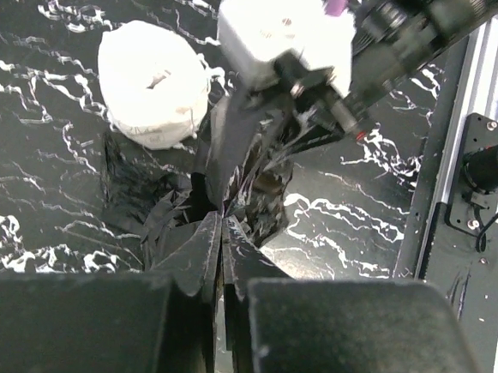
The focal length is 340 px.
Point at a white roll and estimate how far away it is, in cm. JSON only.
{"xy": [153, 81], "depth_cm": 39.7}
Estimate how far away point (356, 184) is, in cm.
49.3
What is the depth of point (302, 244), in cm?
46.0
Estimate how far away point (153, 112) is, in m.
0.38
